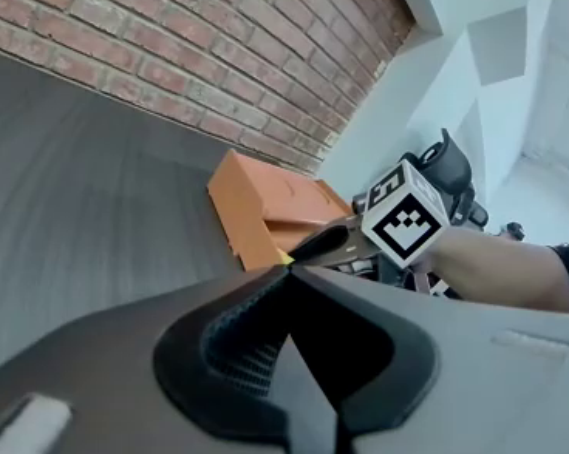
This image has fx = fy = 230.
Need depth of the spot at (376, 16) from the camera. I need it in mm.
477 mm.

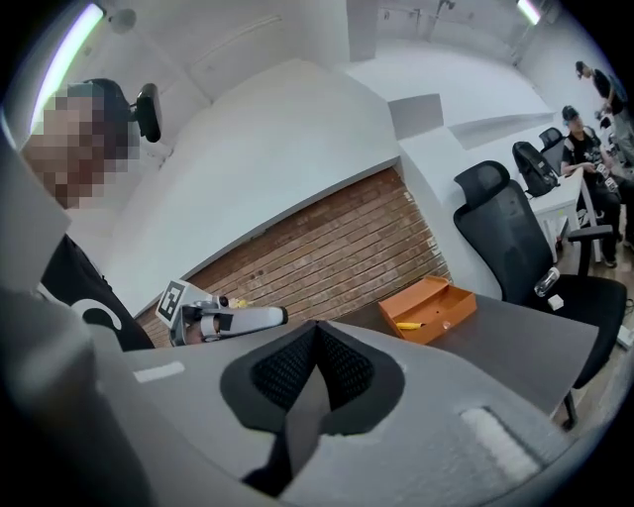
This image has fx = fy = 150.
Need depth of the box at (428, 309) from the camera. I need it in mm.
420 mm.

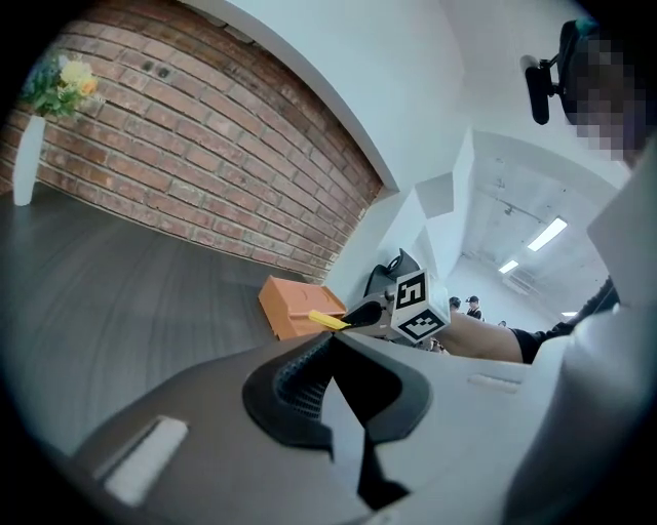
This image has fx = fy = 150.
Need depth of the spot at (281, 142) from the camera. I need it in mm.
453 mm.

